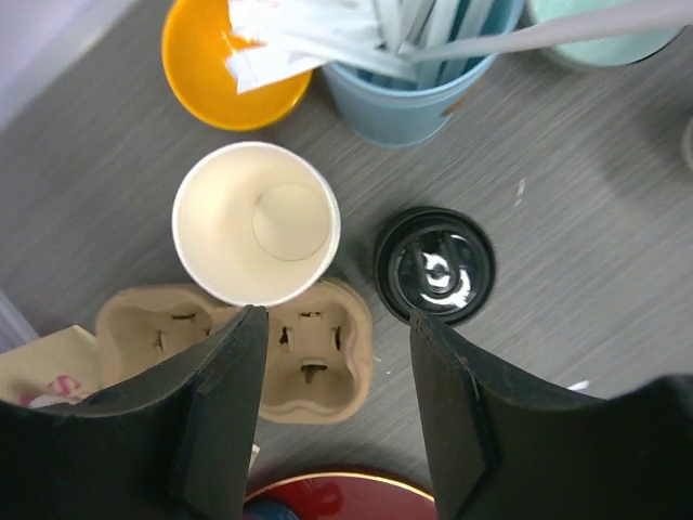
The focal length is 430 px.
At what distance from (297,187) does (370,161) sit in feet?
0.230

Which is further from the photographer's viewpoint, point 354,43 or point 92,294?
point 92,294

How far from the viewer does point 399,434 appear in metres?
0.384

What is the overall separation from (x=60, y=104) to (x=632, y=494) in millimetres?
466

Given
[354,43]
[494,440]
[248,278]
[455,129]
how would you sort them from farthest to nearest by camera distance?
[455,129] → [248,278] → [354,43] → [494,440]

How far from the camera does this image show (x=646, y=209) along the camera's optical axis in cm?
34.3

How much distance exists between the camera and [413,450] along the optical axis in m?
0.385

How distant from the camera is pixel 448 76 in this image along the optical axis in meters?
0.273

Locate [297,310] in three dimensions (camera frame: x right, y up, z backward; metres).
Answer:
(-0.040, -0.038, -0.342)

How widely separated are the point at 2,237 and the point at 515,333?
47.6 cm

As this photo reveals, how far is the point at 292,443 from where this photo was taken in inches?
15.50

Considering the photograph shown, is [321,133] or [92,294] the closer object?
[321,133]

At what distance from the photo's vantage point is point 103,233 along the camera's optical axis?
384 mm

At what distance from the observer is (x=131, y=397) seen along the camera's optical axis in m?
0.071

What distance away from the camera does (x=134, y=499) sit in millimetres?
60

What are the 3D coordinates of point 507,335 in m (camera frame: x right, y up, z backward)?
(0.138, -0.063, -0.365)

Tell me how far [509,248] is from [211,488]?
32.2cm

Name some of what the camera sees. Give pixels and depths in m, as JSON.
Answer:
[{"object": "brown cardboard cup carrier", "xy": [314, 352], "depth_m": 0.350}, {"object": "orange bowl", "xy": [199, 67], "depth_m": 0.325}]
